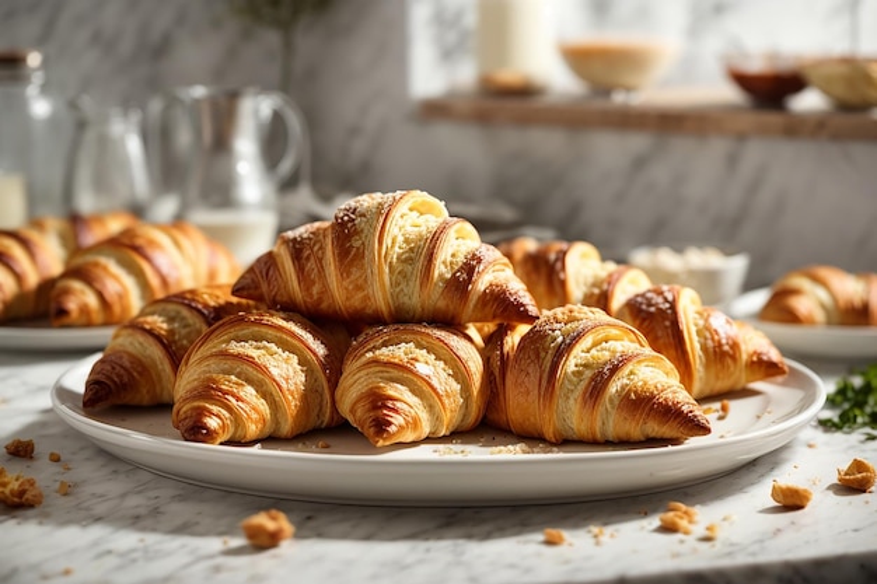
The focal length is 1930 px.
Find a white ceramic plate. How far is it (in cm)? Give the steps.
Location: (450, 457)
Edges: (69, 423), (820, 406)
Apparent span = sqrt((820 - 69)^2 + (423 - 406)^2) = 751 px
Actual span ≈ 37.4 cm
Distance from the camera = focal length * actual span / apparent span = 1930 * 37.4 / 751 = 96.1 cm
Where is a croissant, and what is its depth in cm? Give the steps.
Location: (390, 266)
Edges: (255, 261), (524, 286)
Apparent span = sqrt((524 - 255)^2 + (286 - 261)^2) = 270 px
Actual span ≈ 14.5 cm
Distance from the camera = focal length * actual span / apparent span = 1930 * 14.5 / 270 = 103.6 cm
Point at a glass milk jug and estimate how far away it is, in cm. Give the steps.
Location: (229, 161)
Edges: (209, 87), (255, 256)
Apparent span = sqrt((255 - 209)^2 + (256 - 87)^2) = 175 px
Actual span ≈ 14.9 cm
Distance from the camera = focal length * actual span / apparent span = 1930 * 14.9 / 175 = 164.3 cm
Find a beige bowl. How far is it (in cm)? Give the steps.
Location: (695, 269)
Edges: (628, 255), (744, 279)
Apparent span = sqrt((744 - 628)^2 + (279 - 255)^2) = 118 px
Actual span ≈ 8.8 cm
Distance from the camera = focal length * actual span / apparent span = 1930 * 8.8 / 118 = 143.9 cm
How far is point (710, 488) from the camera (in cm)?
99.5
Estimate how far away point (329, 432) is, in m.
1.033
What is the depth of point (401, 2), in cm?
200.4
